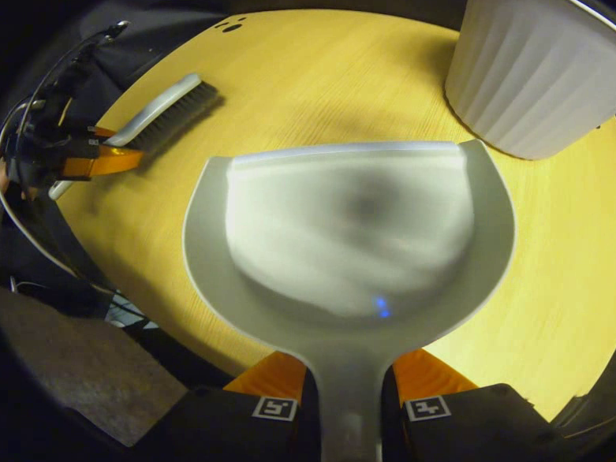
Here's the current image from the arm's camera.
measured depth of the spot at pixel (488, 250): 12.3 cm
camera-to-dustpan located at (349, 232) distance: 16.6 cm
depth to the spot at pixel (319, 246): 16.8 cm
